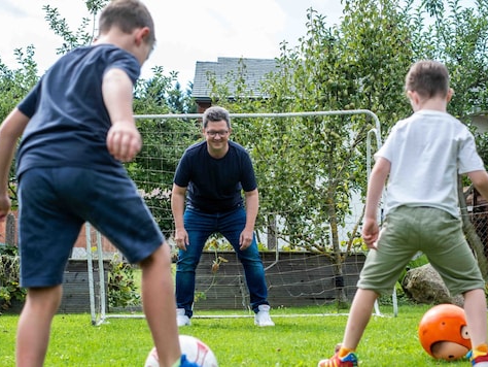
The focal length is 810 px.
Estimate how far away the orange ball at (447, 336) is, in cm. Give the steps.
Endpoints: (445, 303), (445, 361)
Real span: about 30.8 cm
Span in pixels = 361 - 303 = 58 px
Depth = focal length * real span / span in pixels = 810 * 30.8 / 58 = 430.1 cm
